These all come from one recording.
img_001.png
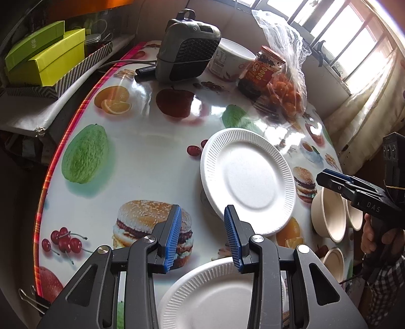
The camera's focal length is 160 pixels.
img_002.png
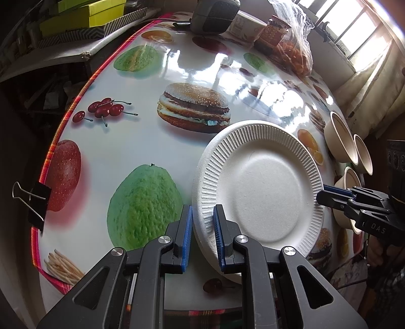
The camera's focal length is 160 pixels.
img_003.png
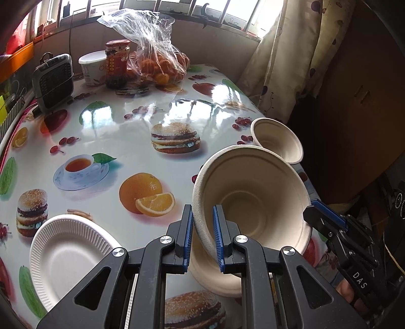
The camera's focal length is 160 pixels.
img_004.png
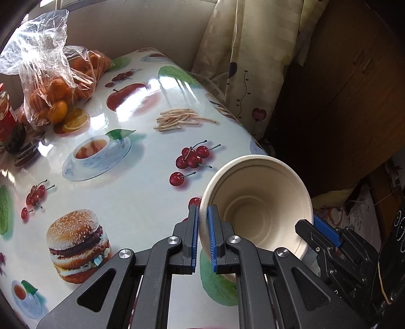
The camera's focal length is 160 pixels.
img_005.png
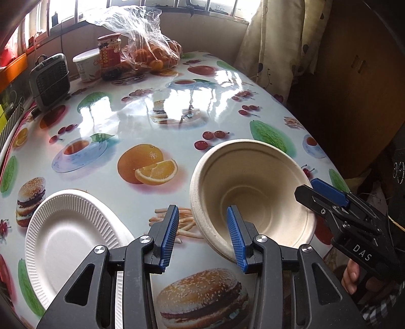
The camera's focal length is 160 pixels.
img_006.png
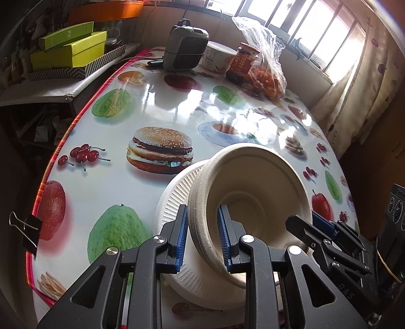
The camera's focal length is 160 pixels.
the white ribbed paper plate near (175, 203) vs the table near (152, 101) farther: the table
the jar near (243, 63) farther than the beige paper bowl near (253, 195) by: 19.6 cm
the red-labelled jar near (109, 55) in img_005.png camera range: 26.5 cm
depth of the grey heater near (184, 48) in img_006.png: 29.1 cm
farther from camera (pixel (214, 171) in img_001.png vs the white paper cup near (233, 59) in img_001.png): the white paper cup near (233, 59) in img_001.png
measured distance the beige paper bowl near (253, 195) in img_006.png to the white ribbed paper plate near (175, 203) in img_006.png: 9.0 cm
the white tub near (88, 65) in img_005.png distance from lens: 26.9 cm
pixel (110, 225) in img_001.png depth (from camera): 14.7 cm
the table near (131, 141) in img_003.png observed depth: 25.4 cm
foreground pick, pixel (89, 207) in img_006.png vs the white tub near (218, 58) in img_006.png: pixel (89, 207) in img_006.png
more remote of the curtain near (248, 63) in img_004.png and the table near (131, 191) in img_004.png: the curtain
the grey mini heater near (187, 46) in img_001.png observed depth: 19.0 cm
